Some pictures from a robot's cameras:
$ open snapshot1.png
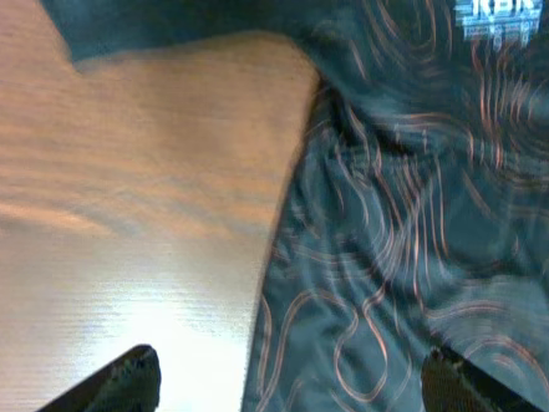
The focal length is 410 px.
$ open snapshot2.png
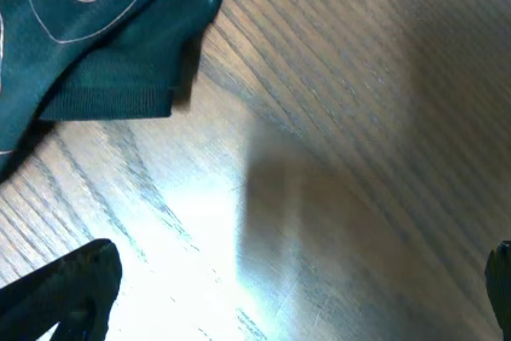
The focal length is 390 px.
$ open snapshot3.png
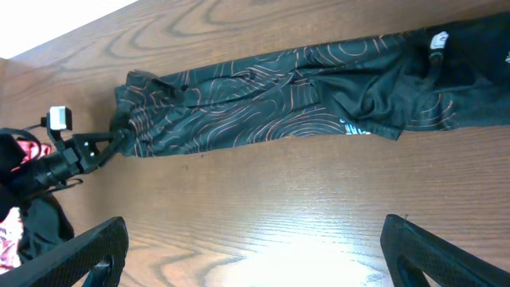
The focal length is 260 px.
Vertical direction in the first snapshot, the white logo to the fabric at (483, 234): down.
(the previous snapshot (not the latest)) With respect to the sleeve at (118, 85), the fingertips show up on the right side of the frame.
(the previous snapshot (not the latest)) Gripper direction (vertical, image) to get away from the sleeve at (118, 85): down.
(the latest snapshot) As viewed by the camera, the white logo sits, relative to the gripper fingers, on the right.
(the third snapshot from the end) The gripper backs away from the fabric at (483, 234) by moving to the left.
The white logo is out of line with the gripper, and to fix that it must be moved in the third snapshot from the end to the left.
